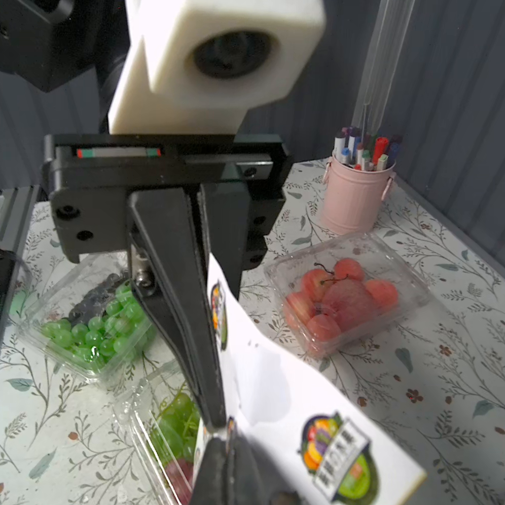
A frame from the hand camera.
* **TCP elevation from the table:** 26 cm
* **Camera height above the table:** 37 cm
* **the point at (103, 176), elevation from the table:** 31 cm
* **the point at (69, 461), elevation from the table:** 0 cm
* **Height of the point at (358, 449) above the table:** 29 cm
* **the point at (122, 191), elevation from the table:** 30 cm
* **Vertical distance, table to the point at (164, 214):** 30 cm
